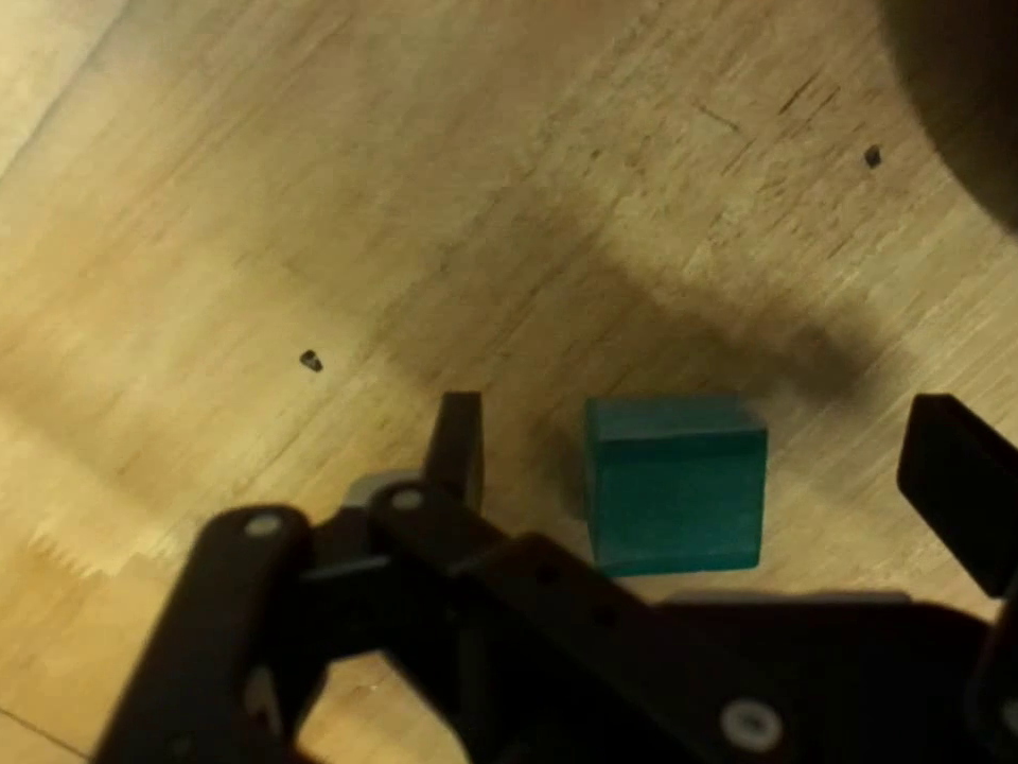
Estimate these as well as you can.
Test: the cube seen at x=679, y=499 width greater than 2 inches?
no
